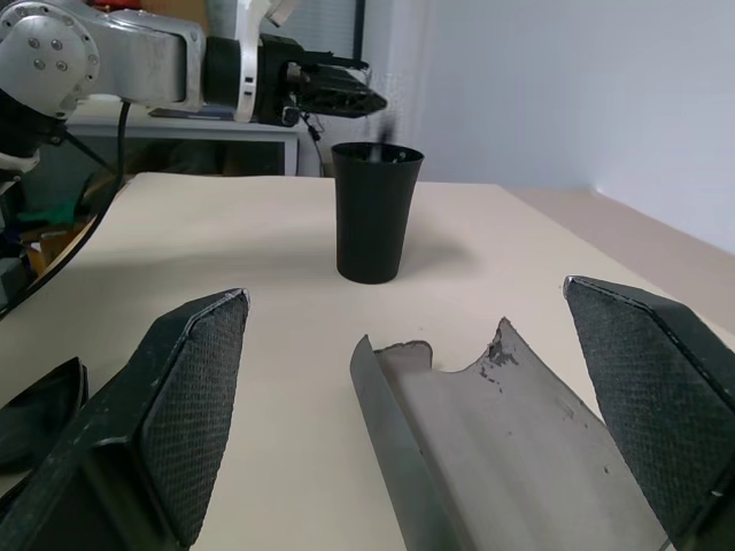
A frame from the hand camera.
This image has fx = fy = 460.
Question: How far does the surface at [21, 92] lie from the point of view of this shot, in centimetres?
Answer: 27.4 centimetres

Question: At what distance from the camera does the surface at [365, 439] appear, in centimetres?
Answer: 25.6 centimetres

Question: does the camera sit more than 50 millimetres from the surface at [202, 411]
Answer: yes

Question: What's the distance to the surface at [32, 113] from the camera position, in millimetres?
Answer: 284 millimetres

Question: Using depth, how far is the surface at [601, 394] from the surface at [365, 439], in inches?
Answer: 7.4 inches

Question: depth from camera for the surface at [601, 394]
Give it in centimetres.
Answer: 8.7 centimetres

